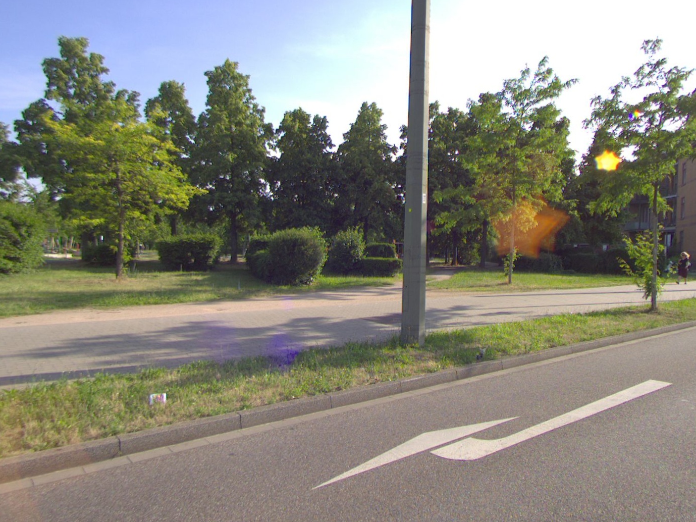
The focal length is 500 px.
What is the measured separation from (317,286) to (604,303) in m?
9.26

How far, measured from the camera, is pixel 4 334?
7659mm

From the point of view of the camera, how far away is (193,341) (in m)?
7.64

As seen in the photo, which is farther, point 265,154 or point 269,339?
point 265,154

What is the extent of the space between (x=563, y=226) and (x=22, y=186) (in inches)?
1676

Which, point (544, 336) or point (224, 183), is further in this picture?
point (224, 183)

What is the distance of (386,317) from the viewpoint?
35.0 feet

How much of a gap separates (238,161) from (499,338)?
28557mm

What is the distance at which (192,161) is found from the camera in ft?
114

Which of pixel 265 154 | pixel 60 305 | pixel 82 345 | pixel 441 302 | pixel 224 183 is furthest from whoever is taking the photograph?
pixel 224 183

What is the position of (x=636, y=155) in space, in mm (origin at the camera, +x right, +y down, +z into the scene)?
(8405, -2942, 14435)

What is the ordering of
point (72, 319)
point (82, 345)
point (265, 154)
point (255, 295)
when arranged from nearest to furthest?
point (82, 345), point (72, 319), point (255, 295), point (265, 154)

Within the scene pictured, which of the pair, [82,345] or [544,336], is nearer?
[82,345]

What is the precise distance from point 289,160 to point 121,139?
18476 mm

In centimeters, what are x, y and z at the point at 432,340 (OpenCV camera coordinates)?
(140, 126, 825)

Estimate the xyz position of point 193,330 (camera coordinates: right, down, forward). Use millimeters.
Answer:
(-2599, 1127, 8483)

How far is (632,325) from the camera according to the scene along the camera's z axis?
33.4ft

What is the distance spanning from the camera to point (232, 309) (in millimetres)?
11308

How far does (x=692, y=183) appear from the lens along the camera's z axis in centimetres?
5355

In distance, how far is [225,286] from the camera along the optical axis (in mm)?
16867

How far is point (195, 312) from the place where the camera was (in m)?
10.6

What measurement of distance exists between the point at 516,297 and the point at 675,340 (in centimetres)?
618

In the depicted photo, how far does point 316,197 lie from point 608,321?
25.6 metres
